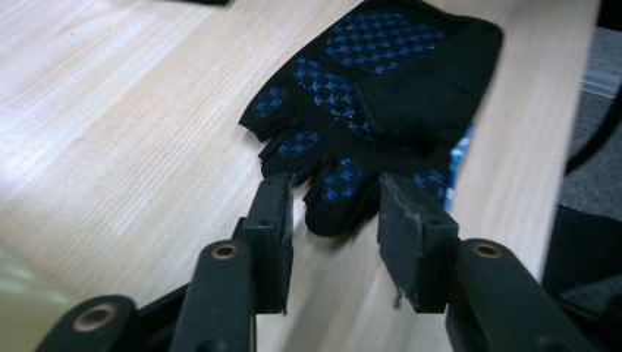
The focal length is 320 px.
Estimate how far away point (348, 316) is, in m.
0.104
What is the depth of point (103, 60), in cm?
16.9
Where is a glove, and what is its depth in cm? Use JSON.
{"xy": [364, 107], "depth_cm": 12.3}
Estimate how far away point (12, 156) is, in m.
0.141
